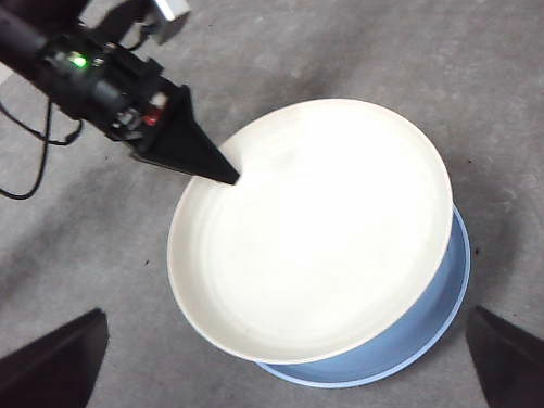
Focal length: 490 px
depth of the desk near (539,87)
431 mm
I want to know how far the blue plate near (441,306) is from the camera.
337 mm
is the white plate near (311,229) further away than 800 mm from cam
No
